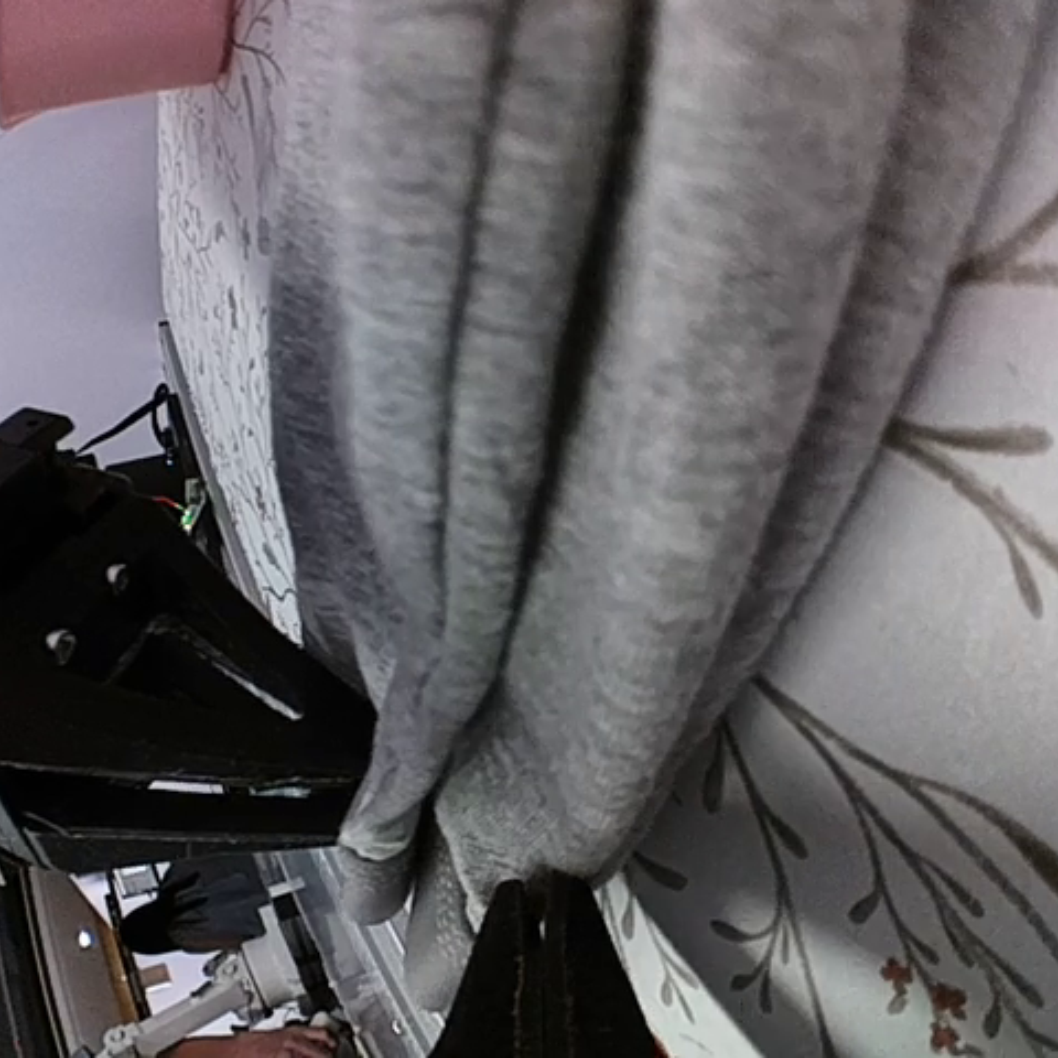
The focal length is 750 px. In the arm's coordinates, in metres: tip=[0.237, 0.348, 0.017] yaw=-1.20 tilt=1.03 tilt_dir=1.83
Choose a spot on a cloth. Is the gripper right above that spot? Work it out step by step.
Cloth: at (616, 254)
Spot straight below the gripper: (616, 874)
Error right in the picture: about 0.020 m
Error up in the picture: about 0.081 m
Picture right, in the arm's axes = (cos(yaw), sin(yaw)) = (cos(-1.20), sin(-1.20)) = (0.362, -0.932)
Picture up, in the arm's axes = (-sin(yaw), cos(yaw)) = (0.932, 0.362)
Move = error right * picture right + error up * picture up = 0.020 * (0.362, -0.932) + 0.081 * (0.932, 0.362) = (0.083, 0.011) m
Target = tip + move = (0.237, 0.348) + (0.083, 0.011) = (0.320, 0.359) m
Length of the move = sqrt(0.083^2 + 0.011^2) = 0.084 m
Lined up (within 0.02 m)? 0.084 >= 0.02, so no
